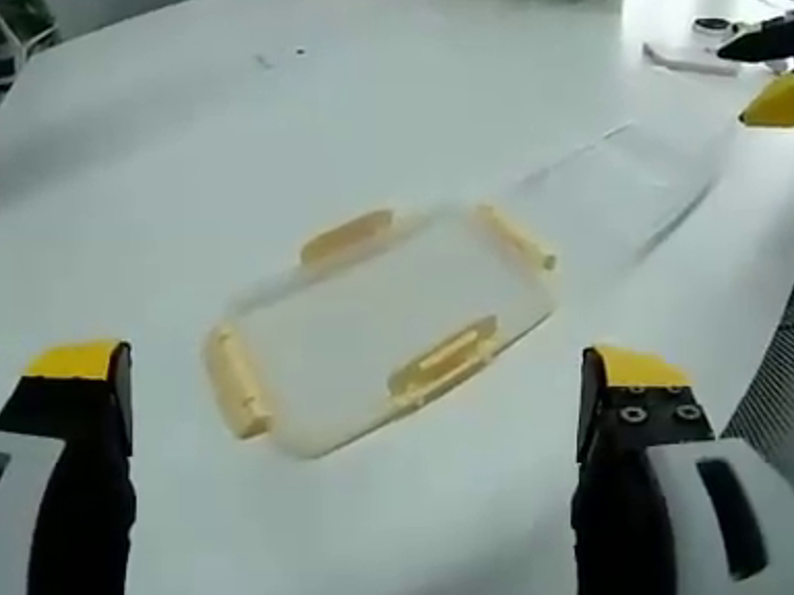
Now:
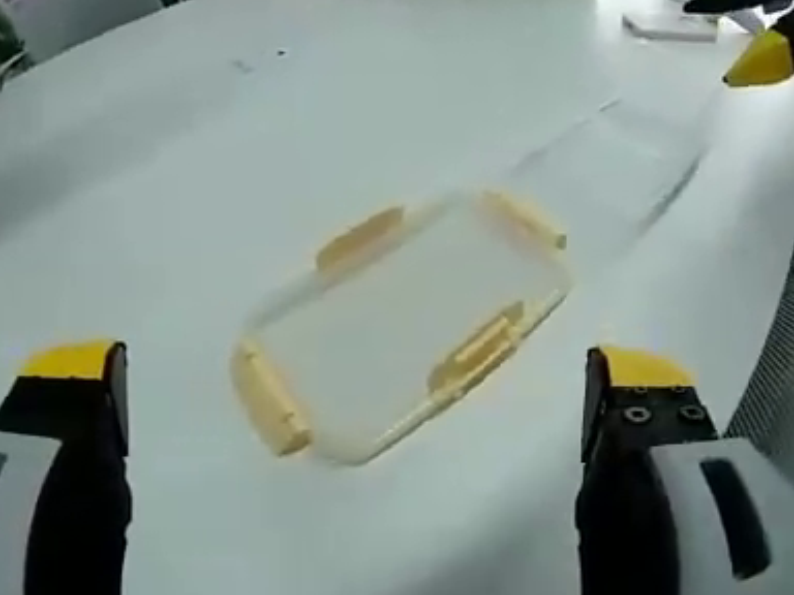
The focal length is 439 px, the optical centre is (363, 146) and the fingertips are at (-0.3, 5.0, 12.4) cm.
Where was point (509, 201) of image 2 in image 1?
[499, 218]
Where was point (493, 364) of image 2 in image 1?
[460, 376]
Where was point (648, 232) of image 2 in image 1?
[644, 259]
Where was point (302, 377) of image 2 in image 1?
[274, 366]
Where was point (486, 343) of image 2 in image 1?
[454, 354]
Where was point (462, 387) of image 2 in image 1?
[425, 395]
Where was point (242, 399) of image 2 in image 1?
[213, 381]
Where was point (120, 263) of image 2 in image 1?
[122, 242]
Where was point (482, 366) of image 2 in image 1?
[449, 377]
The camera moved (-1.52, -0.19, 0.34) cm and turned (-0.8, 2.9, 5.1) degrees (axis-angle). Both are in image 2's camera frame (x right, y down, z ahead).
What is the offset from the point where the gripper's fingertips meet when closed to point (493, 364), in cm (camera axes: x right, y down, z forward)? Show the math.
Same point in image 1: (460, 376)
Lens distortion: significant, but it mostly cancels in the depth
With the camera's turn undone = (460, 376) rotated by (0.8, -2.9, -5.1) degrees = (456, 357)
Shift in x = 456 - 493 = -37 px
Pixels from centre = 456 - 363 = 93 px
Depth = (focal length · move right - pixels from centre · move ahead) / shift = (439 · (-1.52) - 93 · 0.34) / (-37) = (-667.28 - 31.62) / (-37) = -698.9 / (-37) = 18.9 cm
Right of the camera ≈ 6.4 cm
Down from the camera ≈ 10.7 cm
From the fingertips = (right, down, depth) - fingertips = (6.4, 10.7, 18.9) - (-0.3, 5.0, 12.4) = (6.7, 5.7, 6.5) cm
Between the fingers? no
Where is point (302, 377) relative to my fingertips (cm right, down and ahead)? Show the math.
Same point in image 1: (274, 366)
Lens distortion: significant, but it mostly cancels in the depth
With the camera's turn undone = (274, 366) rotated by (0.8, -2.9, -5.1) degrees = (271, 369)
Shift in x = 271 - 302 = -31 px
Pixels from centre = 271 - 363 = -92 px
Depth = (focal length · move right - pixels from centre · move ahead) / shift = (439 · (-1.52) - (-92) · 0.34) / (-31) = (-667.28 - (-31.28)) / (-31) = -636 / (-31) = 20.5 cm
Right of the camera ≈ -3.1 cm
Down from the camera ≈ 12.1 cm
From the fingertips = (right, down, depth) - fingertips = (-3.1, 12.1, 20.5) - (-0.3, 5.0, 12.4) = (-2.8, 7.1, 8.1) cm
Between the fingers? no
